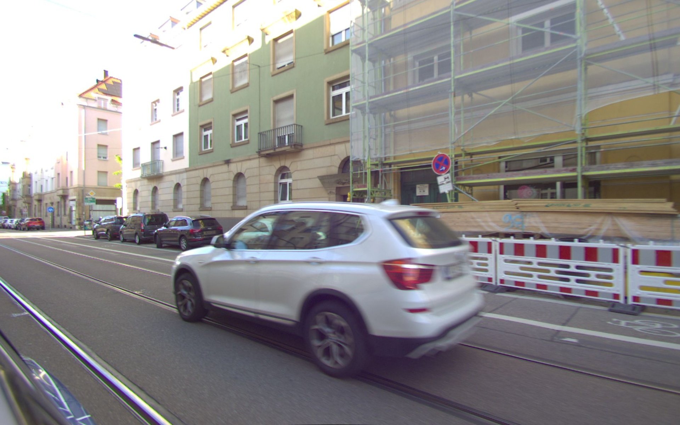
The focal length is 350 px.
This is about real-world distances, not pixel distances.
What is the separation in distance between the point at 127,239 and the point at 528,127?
21.7m

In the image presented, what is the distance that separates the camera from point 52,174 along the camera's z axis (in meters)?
52.1

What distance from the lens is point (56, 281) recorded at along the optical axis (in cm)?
883

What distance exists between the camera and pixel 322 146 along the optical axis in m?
16.1

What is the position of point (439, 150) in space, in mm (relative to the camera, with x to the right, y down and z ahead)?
(3711, -2082, 12500)

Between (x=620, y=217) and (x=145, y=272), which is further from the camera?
(x=145, y=272)

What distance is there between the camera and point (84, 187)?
43.1m

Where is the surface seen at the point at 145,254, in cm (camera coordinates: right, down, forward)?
(-883, 196, 1650)

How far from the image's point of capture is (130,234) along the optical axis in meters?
21.2

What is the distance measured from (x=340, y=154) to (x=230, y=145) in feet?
28.7

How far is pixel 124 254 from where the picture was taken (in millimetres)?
16478

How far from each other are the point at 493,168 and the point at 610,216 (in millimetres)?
4809

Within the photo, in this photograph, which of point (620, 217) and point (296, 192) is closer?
point (620, 217)

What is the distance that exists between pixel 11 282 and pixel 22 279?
1.17 feet

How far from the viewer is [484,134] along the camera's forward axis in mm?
11483

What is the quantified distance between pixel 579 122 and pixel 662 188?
276cm

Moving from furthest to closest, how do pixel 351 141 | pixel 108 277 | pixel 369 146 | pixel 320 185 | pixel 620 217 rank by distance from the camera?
pixel 320 185 > pixel 351 141 > pixel 369 146 > pixel 108 277 > pixel 620 217

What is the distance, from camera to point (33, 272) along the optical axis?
1022 cm

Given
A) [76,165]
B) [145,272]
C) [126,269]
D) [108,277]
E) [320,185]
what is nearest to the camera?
[108,277]

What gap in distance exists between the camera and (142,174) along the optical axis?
28.9 metres

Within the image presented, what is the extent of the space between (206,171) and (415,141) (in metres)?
15.0

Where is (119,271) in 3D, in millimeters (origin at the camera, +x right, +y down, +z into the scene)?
(-6408, 1732, 10514)

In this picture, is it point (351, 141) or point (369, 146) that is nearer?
point (369, 146)
